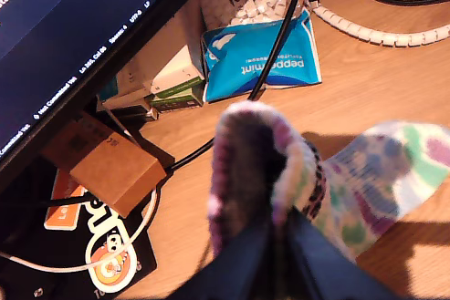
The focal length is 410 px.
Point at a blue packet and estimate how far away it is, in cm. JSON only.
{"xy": [236, 50], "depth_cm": 40.2}
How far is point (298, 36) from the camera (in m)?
0.404
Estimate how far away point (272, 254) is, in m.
0.117
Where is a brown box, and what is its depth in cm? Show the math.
Pixel: (105, 162)
Opposite edges: (86, 186), (123, 137)
Size in the image = √((123 - 86)² + (186 - 137)²) = 61 px
Actual size ≈ 5.2 cm
Depth = focal length × actual size / size in the image = 410 × 5.2 / 61 = 35.0 cm
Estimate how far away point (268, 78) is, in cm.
39.2
